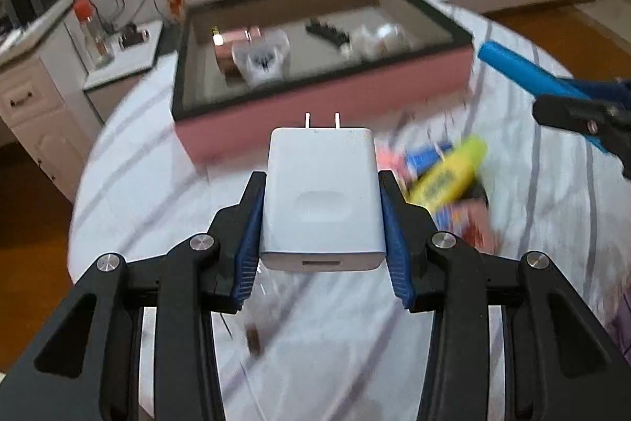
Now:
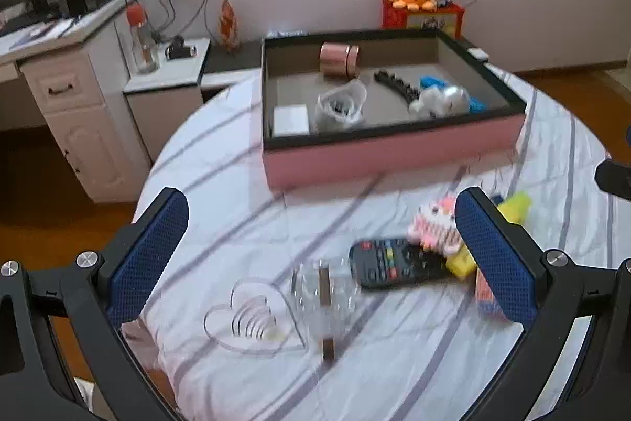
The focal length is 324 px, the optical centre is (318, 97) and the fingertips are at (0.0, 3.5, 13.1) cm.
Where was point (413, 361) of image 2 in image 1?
[353, 348]
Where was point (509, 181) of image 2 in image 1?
[463, 124]
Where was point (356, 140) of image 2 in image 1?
[275, 96]
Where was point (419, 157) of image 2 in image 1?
[352, 107]
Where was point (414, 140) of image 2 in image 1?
[344, 88]
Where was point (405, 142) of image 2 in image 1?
[334, 92]
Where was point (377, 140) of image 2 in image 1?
[301, 93]
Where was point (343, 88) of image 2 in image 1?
[265, 42]
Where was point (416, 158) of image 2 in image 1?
[349, 109]
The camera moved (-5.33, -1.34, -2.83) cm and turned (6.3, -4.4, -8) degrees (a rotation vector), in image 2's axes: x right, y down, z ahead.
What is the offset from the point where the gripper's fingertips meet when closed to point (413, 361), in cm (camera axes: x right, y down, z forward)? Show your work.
In image 1: (353, 348)
Lens distortion: too large to triangulate
Depth: about 15.1 cm
Right of the camera: about 6.2 cm
Down from the camera: about 17.2 cm
From the fingertips = (right, down, depth) - fingertips = (6.2, 17.2, 15.1) - (0.0, 3.5, 13.1) = (6.2, 13.7, 2.0) cm
Is that point where the fingertips would close? no
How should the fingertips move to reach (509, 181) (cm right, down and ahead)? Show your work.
In image 1: (463, 124)
Lens distortion: too large to triangulate
Depth: about 28.3 cm
Right of the camera: about 19.6 cm
Down from the camera: about 8.6 cm
From the fingertips = (right, down, depth) - fingertips = (19.6, 8.6, 28.3) - (0.0, 3.5, 13.1) = (19.6, 5.1, 15.2) cm
Is that point where the fingertips would close? no
